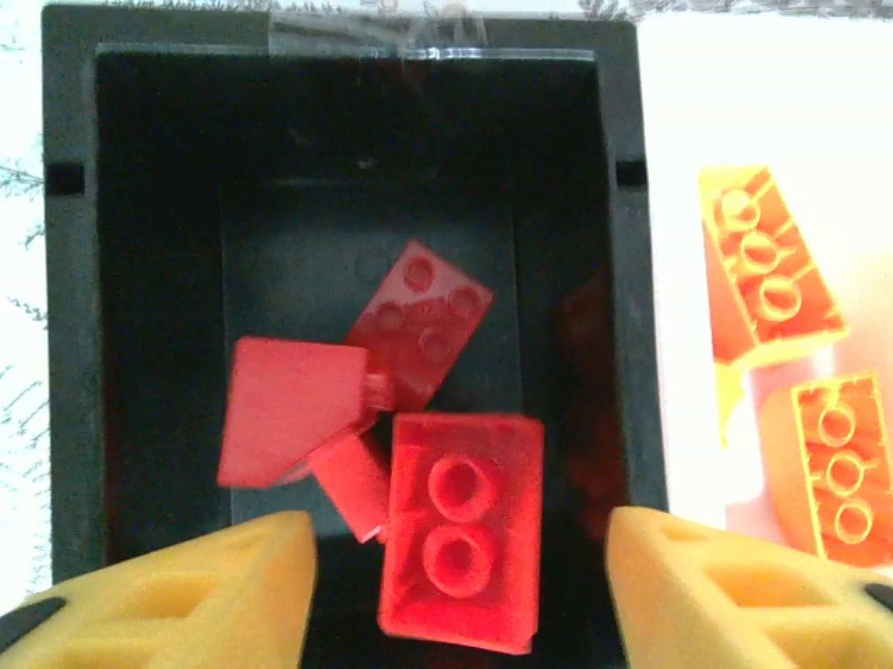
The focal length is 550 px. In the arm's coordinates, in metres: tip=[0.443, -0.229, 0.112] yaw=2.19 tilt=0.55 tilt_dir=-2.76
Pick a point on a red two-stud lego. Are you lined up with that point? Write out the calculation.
Red two-stud lego: at (463, 527)
Where the gripper would land: (445, 503)
Gap right in the picture ≈ 0.005 m
Gap up in the picture ≈ -0.006 m
Picture right, in the arm's axes = (cos(yaw), sin(yaw)) = (cos(2.19), sin(2.19)) = (-0.580, 0.814)
Picture up, in the arm's axes = (-sin(yaw), cos(yaw)) = (-0.814, -0.580)
Move = gap right × picture right + gap up × picture up = 0.005 × (-0.580, 0.814) + (-0.006) × (-0.814, -0.580) = (0.002, 0.008) m
New position = tip + move = (0.443, -0.229) + (0.002, 0.008) = (0.445, -0.221) m
Distance to move = √(0.002² + 0.008²) = 0.008 m
Lined up (within 0.02 m)? 0.008 < 0.02, so yes
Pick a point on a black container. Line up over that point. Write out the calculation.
Black container: at (73, 349)
Where the gripper would land: (445, 503)
Gap right in the picture ≈ -0.071 m
Gap up in the picture ≈ 0.033 m
Picture right, in the arm's axes = (cos(yaw), sin(yaw)) = (cos(2.19), sin(2.19)) = (-0.580, 0.814)
Picture up, in the arm's axes = (-sin(yaw), cos(yaw)) = (-0.814, -0.580)
Move = gap right × picture right + gap up × picture up = -0.071 × (-0.580, 0.814) + 0.033 × (-0.814, -0.580) = (0.014, -0.077) m
New position = tip + move = (0.443, -0.229) + (0.014, -0.077) = (0.457, -0.306) m
Distance to move = √(0.014² + (-0.077)²) = 0.078 m
Lined up already (within 0.02 m)? 0.078 ≥ 0.02, so no
